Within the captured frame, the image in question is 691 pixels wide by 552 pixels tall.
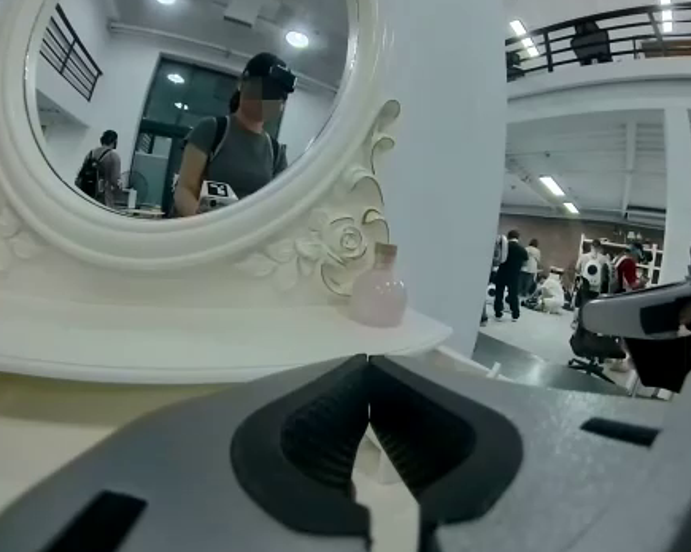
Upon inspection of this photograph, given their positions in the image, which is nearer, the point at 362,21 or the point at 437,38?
the point at 362,21

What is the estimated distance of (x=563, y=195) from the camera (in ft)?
10.400

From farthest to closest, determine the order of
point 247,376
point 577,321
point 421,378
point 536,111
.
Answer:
point 577,321
point 536,111
point 247,376
point 421,378

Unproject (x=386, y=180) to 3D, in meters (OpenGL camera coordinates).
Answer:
(0.069, 0.163, -0.379)

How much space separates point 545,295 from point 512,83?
354.7 cm

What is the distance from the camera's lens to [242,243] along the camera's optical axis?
0.832 feet

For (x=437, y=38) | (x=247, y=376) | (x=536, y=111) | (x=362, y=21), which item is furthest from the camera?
(x=536, y=111)

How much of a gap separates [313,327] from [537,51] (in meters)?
3.714

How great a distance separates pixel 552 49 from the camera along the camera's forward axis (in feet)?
4.575

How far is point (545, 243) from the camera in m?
3.716

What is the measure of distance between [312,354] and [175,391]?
0.387 feet

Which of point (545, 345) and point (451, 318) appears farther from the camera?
point (545, 345)

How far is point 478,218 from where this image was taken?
1.852ft

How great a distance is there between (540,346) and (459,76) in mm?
3076

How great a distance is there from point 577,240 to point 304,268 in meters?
5.342

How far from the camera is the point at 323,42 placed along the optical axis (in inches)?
10.04

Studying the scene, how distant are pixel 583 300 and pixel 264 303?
2.893 metres

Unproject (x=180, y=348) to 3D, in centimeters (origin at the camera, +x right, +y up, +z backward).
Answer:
(-14.1, -6.5, -18.6)

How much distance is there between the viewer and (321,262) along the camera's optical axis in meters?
0.316

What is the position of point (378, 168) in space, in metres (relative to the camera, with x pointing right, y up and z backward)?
(0.048, 0.158, -0.327)

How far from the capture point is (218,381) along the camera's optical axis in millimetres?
172

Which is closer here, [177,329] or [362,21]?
[177,329]

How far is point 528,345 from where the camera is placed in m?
2.354
